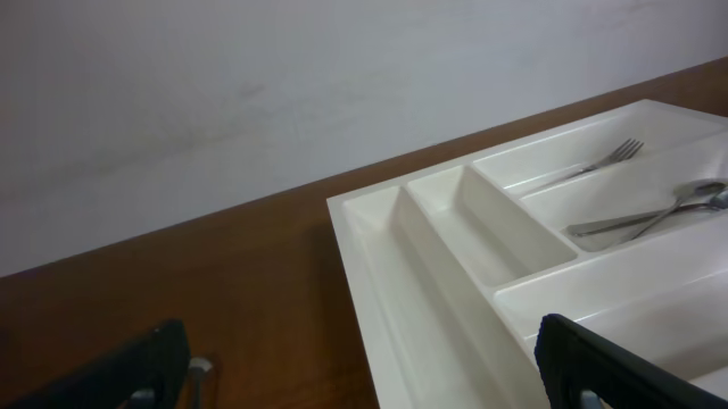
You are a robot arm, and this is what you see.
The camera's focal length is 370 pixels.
Could you estimate how far the spoon at pixel column 696, row 189 is from the camera? Use cm. No need to be exact. Return JSON.
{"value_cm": 37}

Hey, is the tray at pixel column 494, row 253 within 18 centimetres of your fingertips right now? Return JSON.
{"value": false}

From the jaws, how far left or right is the spoon at pixel column 696, row 189? Use cm. No need to be exact. Return JSON. Count right as positive.
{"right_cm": 33}

Side of the utensil at pixel column 585, row 228 with respect to the end effector: left or right? Return JSON.
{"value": "right"}

Work out how far the utensil at pixel column 585, row 228 is from the camera's viewpoint. Use cm. No need to be exact. Return JSON.
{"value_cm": 37}

